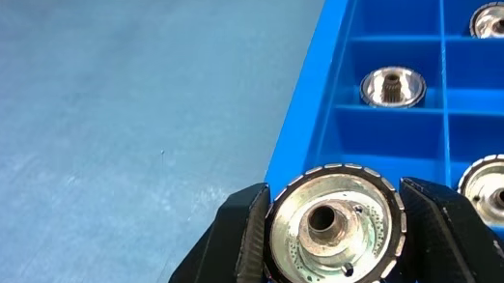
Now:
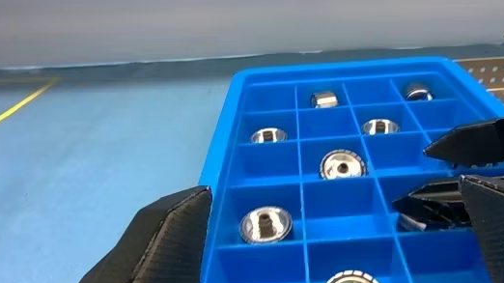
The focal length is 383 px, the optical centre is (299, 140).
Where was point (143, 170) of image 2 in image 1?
[250, 21]
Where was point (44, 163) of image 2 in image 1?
[155, 9]
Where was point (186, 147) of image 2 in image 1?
out of view
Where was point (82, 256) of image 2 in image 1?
[190, 104]
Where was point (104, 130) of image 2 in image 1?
out of view
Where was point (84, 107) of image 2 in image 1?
out of view
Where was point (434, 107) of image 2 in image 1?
out of view
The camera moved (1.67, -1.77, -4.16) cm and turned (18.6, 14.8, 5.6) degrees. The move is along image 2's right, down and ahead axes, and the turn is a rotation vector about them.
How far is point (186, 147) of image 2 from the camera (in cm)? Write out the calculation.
Same point in image 1: out of view, so can't triangulate
Depth ≈ 45.1 cm
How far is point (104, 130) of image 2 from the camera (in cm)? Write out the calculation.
Same point in image 1: out of view, so can't triangulate
Depth ≈ 49.7 cm
